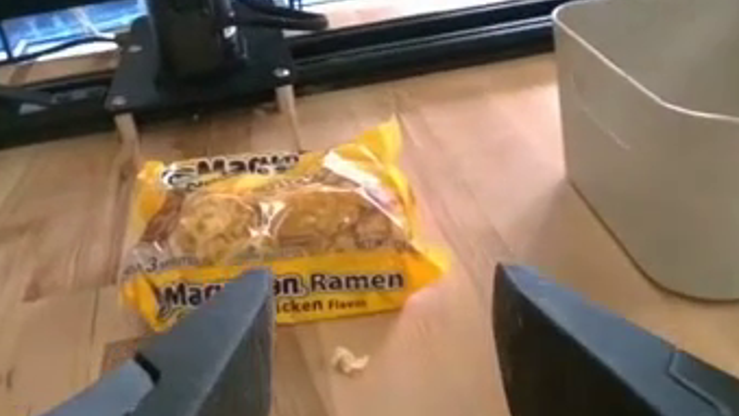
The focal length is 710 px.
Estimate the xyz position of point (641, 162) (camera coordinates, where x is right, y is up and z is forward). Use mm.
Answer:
(105, 18, 279)

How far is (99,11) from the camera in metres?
0.716

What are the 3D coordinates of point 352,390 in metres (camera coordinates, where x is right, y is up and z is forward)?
(-0.007, -0.065, 0.255)

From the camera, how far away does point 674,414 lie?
6.4cm

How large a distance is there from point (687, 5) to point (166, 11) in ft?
0.959

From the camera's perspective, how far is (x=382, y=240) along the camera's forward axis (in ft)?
0.919

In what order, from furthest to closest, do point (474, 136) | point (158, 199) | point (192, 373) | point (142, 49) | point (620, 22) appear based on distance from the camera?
point (142, 49) → point (474, 136) → point (620, 22) → point (158, 199) → point (192, 373)

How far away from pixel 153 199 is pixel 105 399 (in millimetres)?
255

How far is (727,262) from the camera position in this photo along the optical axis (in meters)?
0.260

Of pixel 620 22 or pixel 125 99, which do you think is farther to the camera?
pixel 125 99

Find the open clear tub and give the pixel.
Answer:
[727, 151]

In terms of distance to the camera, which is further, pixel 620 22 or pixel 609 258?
pixel 620 22

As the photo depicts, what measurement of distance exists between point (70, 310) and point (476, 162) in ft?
0.714

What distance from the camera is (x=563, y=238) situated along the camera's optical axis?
322 millimetres

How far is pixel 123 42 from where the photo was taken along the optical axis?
0.559m

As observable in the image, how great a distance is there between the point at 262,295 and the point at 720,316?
232 millimetres

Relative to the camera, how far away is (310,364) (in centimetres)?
26.7

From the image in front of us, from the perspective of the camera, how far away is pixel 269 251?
0.275 m
